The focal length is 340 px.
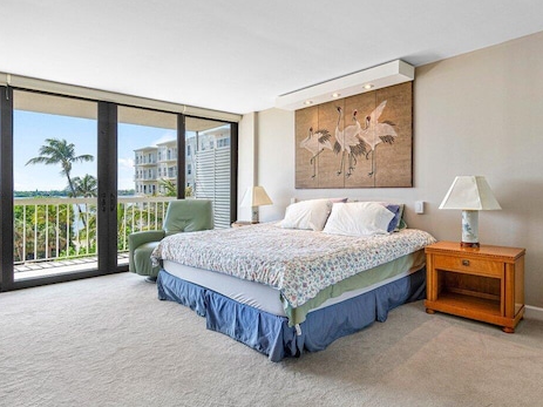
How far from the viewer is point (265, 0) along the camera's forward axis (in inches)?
92.2

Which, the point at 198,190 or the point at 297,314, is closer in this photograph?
the point at 297,314

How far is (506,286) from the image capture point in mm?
2535

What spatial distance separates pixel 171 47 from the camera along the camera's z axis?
3.14 metres

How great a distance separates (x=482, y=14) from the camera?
8.14ft

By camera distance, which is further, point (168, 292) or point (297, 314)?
point (168, 292)

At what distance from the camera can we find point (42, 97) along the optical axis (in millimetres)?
4359

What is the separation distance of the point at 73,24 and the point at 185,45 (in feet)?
2.83

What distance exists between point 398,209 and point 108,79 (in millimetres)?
3596

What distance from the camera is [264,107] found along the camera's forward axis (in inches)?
210

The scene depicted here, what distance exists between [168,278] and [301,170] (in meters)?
2.32

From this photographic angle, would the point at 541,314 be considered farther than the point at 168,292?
No

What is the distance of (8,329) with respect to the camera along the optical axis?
2867 mm

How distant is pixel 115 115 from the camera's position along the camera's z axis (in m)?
4.68

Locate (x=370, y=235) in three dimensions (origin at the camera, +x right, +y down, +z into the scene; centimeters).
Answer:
(96, 31, 328)

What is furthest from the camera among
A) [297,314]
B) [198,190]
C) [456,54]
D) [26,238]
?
[198,190]

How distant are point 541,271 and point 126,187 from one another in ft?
16.1

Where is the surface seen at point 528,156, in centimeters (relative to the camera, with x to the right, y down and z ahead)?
(221, -40, 283)

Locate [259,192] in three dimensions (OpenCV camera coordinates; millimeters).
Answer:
(-162, -157, 5026)

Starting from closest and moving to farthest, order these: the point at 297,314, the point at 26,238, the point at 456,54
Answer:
the point at 297,314, the point at 456,54, the point at 26,238

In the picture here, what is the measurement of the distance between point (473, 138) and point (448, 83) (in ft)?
2.03

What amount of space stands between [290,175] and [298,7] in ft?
9.23

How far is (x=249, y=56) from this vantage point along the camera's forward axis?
335 centimetres
